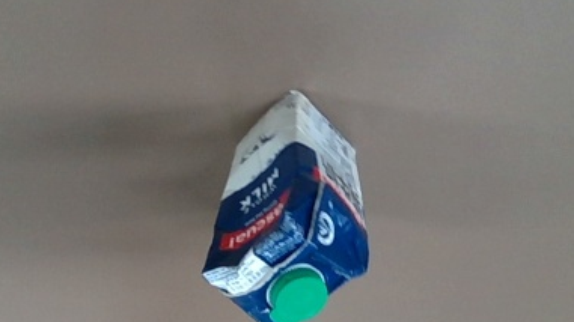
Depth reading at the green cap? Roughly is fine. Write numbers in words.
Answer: thirty-two centimetres
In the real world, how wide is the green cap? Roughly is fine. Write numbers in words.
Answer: three centimetres
